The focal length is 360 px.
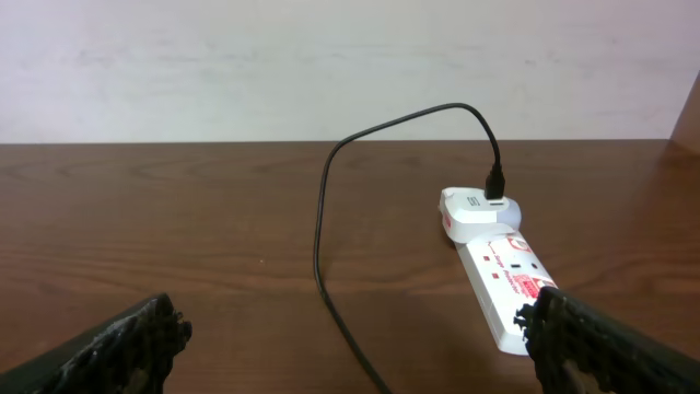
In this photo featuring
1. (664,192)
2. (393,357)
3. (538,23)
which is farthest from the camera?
(538,23)

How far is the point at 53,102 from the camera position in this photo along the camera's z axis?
58.1 cm

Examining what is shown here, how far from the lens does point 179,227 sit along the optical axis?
405 millimetres

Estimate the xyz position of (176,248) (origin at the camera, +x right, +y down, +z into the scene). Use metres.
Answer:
(-0.179, 0.057, 0.372)

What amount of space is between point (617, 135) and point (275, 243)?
2.020 ft

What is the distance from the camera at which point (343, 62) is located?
55.2cm

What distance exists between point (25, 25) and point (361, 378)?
0.68 m

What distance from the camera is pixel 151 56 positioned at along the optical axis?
0.55m

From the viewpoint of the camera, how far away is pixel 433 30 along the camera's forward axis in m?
0.53

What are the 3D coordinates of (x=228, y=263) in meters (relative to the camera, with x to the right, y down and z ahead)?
(-0.118, 0.068, 0.352)

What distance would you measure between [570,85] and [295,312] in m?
0.56

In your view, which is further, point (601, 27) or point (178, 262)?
point (601, 27)

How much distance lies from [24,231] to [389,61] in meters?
0.53

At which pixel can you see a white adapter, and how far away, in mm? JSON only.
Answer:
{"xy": [479, 210], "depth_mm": 332}

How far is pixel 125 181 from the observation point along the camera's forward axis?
0.51 meters

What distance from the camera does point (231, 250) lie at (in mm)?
368

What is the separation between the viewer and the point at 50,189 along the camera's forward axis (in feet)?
1.61

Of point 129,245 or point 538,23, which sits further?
point 538,23
